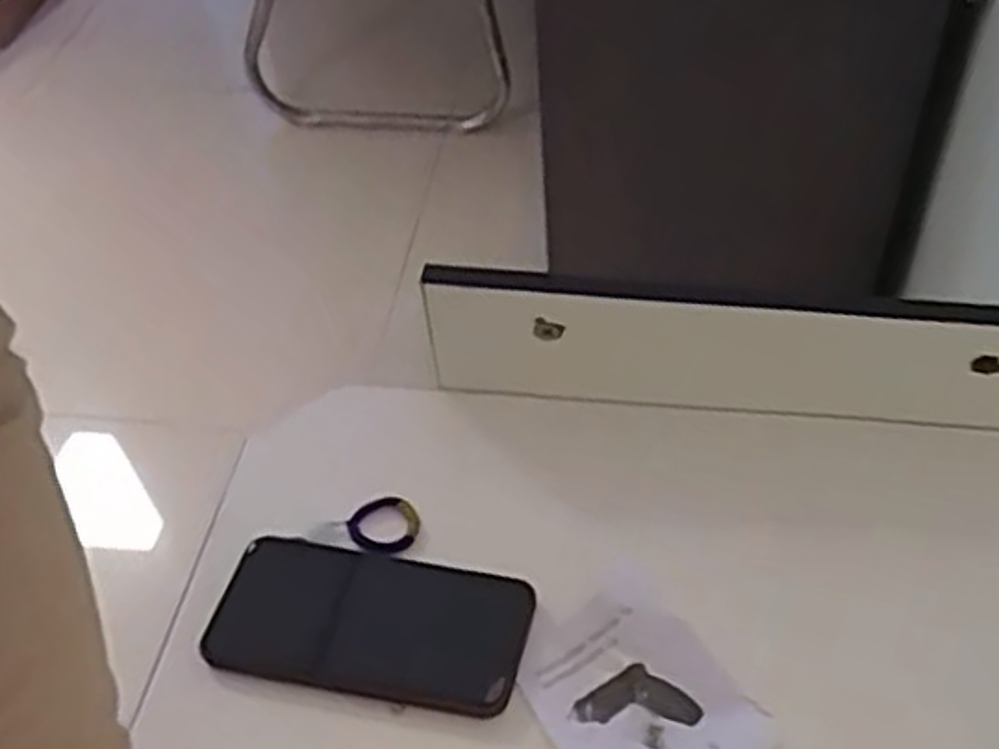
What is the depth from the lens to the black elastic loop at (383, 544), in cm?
62.7
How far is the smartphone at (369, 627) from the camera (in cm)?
57.6
